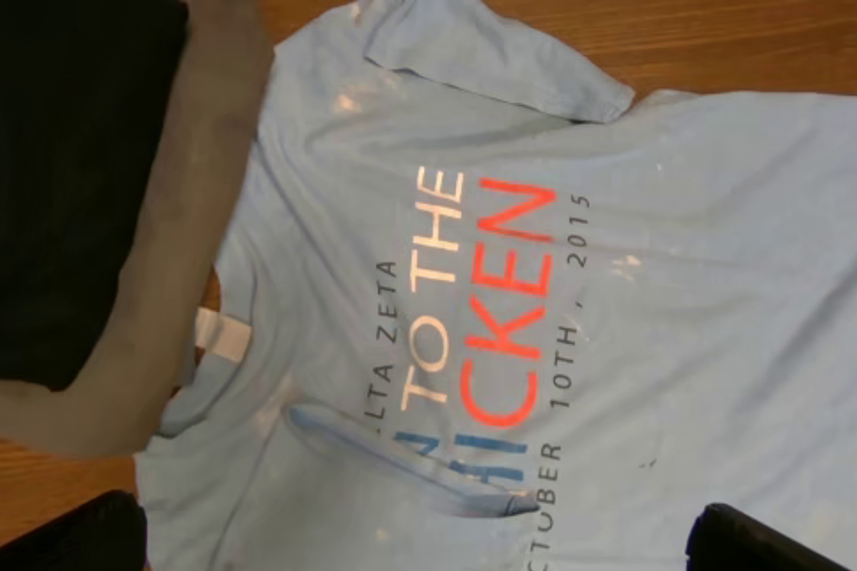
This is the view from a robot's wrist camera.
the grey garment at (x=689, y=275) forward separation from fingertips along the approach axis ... 33.2cm
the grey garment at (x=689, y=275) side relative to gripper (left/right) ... right
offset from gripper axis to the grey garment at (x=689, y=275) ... 20.2cm to the right; 8.7cm down
